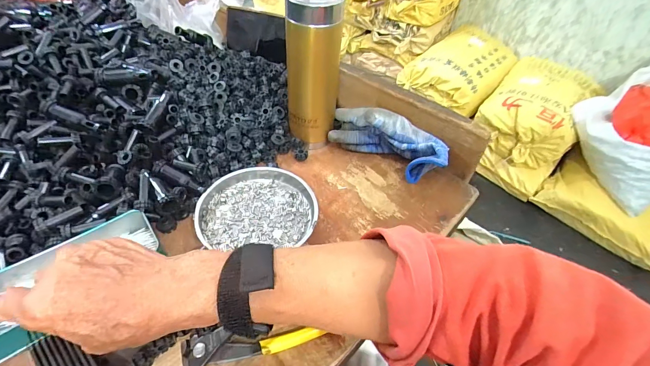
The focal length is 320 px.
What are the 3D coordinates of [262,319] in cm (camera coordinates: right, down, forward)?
(-4.0, 8.7, 20.6)

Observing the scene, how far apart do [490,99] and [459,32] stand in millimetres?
549

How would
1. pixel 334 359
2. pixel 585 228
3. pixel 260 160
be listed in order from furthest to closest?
pixel 585 228 > pixel 260 160 > pixel 334 359

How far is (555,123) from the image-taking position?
1164 millimetres

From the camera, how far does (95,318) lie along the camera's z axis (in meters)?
0.197

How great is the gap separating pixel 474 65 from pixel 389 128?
1.284 metres

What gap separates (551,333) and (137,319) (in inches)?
9.18

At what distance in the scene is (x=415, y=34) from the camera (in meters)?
1.689

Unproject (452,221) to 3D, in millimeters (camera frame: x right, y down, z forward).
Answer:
(151, 45, 382)

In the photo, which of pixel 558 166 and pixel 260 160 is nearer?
pixel 260 160

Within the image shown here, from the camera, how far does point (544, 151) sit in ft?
4.102

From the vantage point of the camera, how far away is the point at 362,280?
199 mm

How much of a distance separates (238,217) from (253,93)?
0.680 ft

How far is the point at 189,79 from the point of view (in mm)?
468

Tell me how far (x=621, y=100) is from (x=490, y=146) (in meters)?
0.425

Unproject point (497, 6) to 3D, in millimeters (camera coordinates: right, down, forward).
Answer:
(833, -854, 1561)

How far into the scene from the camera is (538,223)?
51.09 inches

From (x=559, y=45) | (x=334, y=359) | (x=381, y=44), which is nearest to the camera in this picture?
(x=334, y=359)

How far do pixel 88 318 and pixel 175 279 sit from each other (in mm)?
52

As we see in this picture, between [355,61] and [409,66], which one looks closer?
[409,66]

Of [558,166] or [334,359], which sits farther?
[558,166]

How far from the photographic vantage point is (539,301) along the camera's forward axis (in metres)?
0.176

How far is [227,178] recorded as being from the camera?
392 mm
